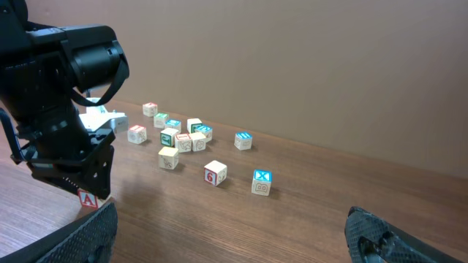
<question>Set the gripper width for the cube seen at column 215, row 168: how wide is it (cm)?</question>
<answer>3.7 cm</answer>
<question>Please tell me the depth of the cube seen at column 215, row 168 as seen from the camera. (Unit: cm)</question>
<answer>41.3 cm</answer>
